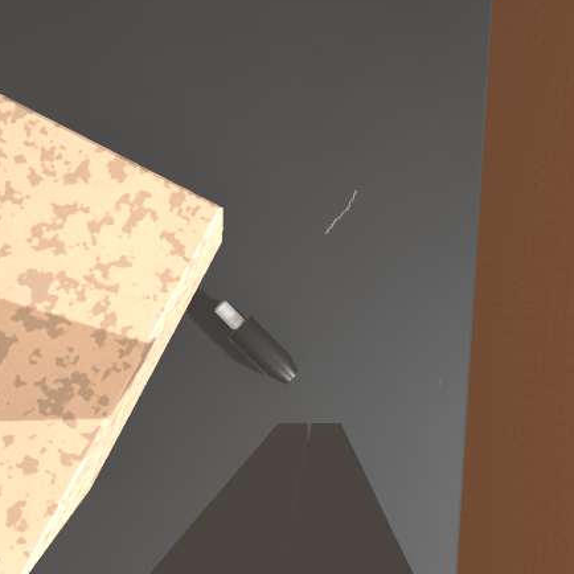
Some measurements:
If the jaws kept going straight ahead, would they pass within 3.4cm of the box near (x=40, y=315)? Yes or no? -> no
If the jaws kept going straight ahead, would they pass within 5cm of the plug near (x=258, y=344)? Yes or no? -> yes
If the jaws kept going straight ahead, would they pass within 4cm of the point at (x=381, y=273)? Yes or no? -> yes
What's the remaining forward stroke to the box near (x=40, y=315) in cm? Leave out the unit. -> 0.9
